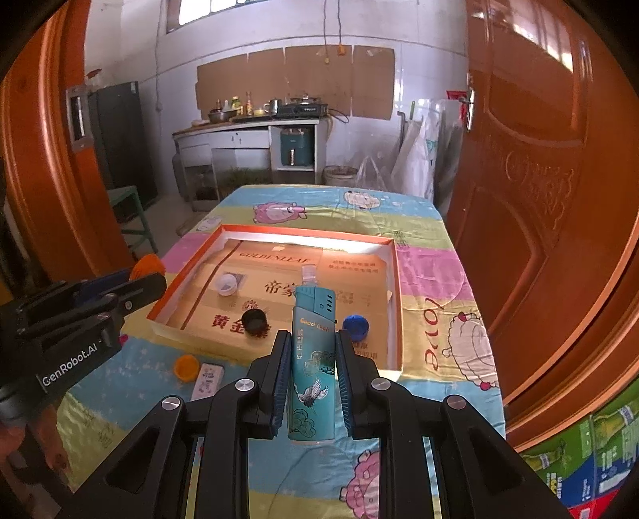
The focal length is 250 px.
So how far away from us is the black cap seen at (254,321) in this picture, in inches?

11.1

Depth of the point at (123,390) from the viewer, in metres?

0.202

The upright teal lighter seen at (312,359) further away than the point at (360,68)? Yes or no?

No.

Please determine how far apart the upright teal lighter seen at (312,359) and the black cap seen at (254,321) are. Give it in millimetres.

184

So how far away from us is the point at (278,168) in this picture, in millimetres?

1703

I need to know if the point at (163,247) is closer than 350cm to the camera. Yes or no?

Yes.

